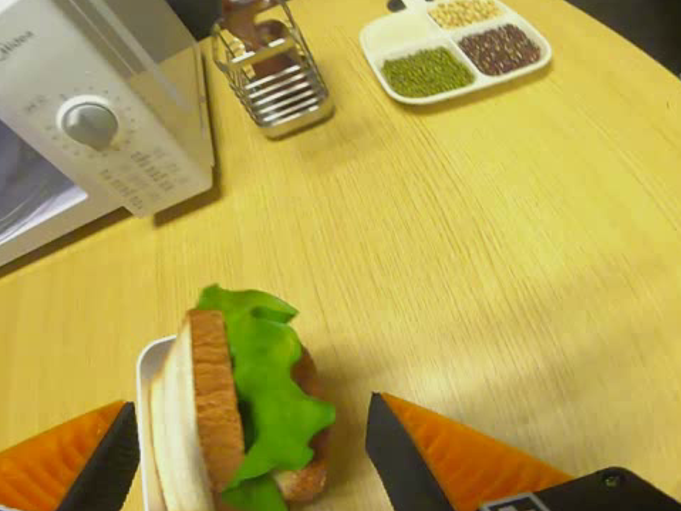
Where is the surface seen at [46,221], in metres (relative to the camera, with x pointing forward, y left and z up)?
(0.393, 0.298, 0.035)

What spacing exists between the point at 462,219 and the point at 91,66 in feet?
0.882

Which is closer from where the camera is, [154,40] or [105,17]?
[105,17]

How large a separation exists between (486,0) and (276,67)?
9.43 inches

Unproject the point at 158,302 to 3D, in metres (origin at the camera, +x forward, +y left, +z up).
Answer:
(0.338, 0.142, -0.044)

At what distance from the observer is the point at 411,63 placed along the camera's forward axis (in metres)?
0.374

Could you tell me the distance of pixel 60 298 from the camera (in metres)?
0.380

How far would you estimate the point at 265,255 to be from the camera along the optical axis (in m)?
0.329

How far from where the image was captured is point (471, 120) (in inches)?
13.01

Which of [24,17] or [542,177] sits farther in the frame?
[542,177]

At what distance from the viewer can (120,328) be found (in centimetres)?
33.6

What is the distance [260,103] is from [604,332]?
0.321m

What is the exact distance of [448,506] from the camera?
0.291 feet

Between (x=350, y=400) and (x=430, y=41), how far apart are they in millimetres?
346

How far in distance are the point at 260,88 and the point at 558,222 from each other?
25.6 cm

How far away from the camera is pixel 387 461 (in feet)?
0.429

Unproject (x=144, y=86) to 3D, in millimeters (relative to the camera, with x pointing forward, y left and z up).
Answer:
(287, 140, 140)

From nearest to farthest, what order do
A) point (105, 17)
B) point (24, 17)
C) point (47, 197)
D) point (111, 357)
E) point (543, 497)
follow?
point (543, 497), point (24, 17), point (105, 17), point (111, 357), point (47, 197)

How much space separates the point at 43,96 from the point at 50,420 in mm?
299

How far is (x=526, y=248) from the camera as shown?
0.872ft

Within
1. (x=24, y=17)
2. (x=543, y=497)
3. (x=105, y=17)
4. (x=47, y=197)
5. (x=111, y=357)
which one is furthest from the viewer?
(x=47, y=197)

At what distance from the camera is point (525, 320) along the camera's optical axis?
244 millimetres
